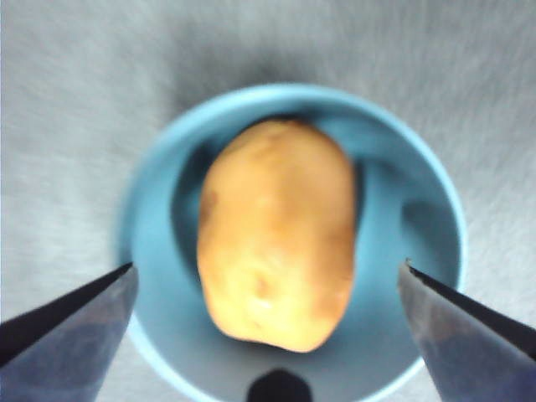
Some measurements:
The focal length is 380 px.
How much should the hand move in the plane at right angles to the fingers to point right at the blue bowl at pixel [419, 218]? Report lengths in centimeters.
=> 5.8 to the right, 1.1 up
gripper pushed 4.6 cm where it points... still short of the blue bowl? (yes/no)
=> no
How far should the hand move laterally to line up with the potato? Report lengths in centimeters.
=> 0.1 to the right
